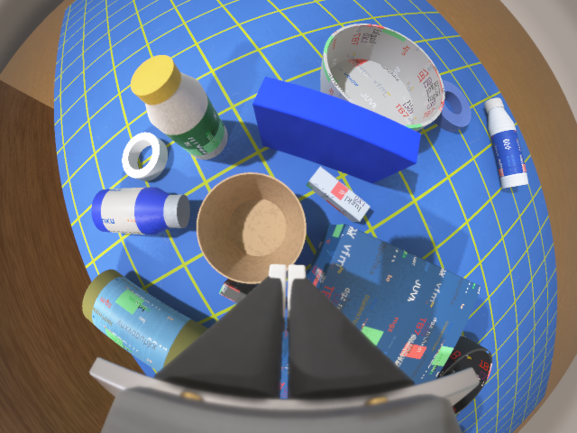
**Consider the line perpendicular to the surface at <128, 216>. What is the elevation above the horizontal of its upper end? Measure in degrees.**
approximately 75 deg

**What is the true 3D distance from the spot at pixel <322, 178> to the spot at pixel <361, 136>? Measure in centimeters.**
approximately 6.4 cm

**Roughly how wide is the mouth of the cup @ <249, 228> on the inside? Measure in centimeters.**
approximately 7.6 cm

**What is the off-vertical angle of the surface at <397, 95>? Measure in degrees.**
approximately 90 deg

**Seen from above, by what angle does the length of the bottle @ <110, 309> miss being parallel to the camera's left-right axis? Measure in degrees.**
approximately 25 deg

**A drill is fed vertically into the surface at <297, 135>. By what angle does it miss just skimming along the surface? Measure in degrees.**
approximately 0 deg

